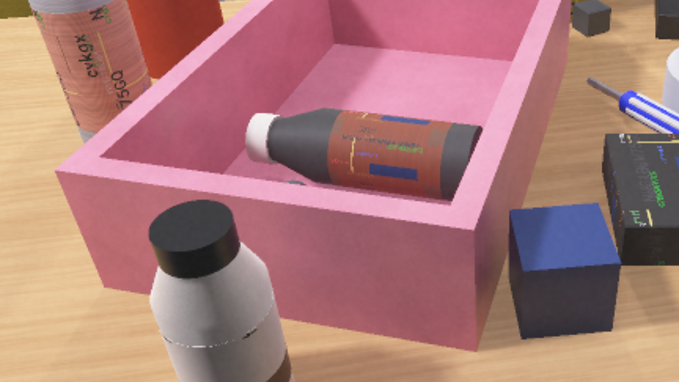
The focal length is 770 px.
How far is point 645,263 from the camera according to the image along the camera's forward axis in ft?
1.265

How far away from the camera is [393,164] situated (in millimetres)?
431

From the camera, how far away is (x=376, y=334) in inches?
14.79

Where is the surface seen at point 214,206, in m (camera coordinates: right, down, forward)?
(-0.046, 0.006, 0.304)

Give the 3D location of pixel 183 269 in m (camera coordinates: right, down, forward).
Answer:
(-0.054, 0.028, 0.290)

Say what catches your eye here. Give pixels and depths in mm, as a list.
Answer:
- bottle (367, 150): 436 mm

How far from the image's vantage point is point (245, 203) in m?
0.354

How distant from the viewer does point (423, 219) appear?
1.062 feet

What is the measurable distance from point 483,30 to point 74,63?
277 millimetres

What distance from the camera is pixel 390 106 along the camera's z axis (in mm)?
543

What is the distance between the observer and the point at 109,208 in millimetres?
390

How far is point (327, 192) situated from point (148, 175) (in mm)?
86

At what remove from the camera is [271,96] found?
54.3cm
